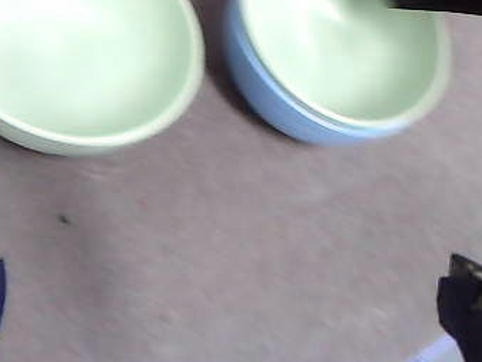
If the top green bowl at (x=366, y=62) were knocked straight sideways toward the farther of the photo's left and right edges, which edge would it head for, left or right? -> left
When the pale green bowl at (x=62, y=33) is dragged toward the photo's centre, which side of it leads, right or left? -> right
